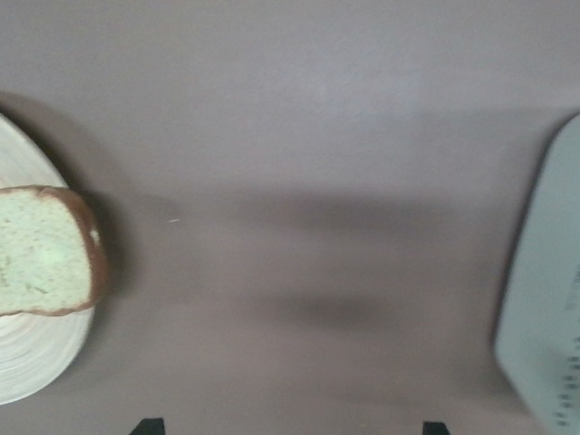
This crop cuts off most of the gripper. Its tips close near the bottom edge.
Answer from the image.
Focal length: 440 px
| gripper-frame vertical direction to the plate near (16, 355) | down |
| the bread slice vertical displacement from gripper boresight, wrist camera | 6.7 cm up |
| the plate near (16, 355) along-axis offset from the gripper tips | 25.7 cm |
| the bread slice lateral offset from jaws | 22.9 cm left |
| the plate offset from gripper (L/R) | 29.0 cm left |
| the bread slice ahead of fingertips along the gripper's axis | 20.3 cm |
